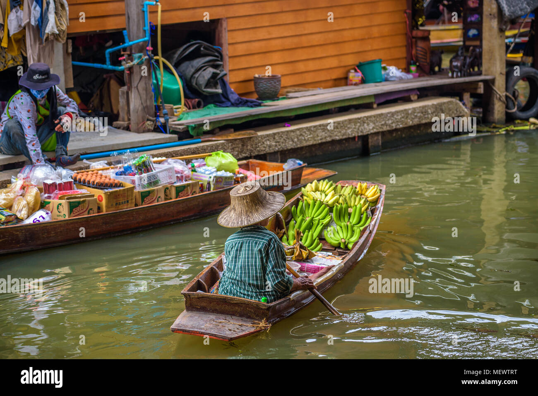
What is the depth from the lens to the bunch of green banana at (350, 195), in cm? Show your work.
Edge pixels: (337, 184), (361, 198)
Actual size across the line of sight ≈ 36.6 cm
Size in pixels = √((361 − 337)² + (198 − 184)²) = 28 px
Focal length ≈ 610 px
Depth = focal length × actual size ÷ size in pixels = 610 × 36.6 ÷ 28 = 797.4 cm
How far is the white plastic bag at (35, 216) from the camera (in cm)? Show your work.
Edge pixels: (21, 222), (51, 217)
Actual size across the line of sight ≈ 37.4 cm
Size in pixels = √((51 − 21)² + (222 − 217)²) = 30 px
Depth = focal length × actual size ÷ size in pixels = 610 × 37.4 ÷ 30 = 760.5 cm
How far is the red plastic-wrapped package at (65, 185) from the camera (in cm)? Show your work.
Edge pixels: (57, 186), (74, 184)
Actual size across the line of sight ≈ 22.3 cm
Size in pixels = √((74 − 57)² + (186 − 184)²) = 17 px
Depth = focal length × actual size ÷ size in pixels = 610 × 22.3 ÷ 17 = 800.2 cm
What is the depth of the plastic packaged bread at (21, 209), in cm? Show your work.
Edge pixels: (21, 195), (21, 220)
Actual size across the line of sight ≈ 30.0 cm
Size in pixels = 220 − 195 = 25 px
Depth = focal length × actual size ÷ size in pixels = 610 × 30.0 ÷ 25 = 732.0 cm
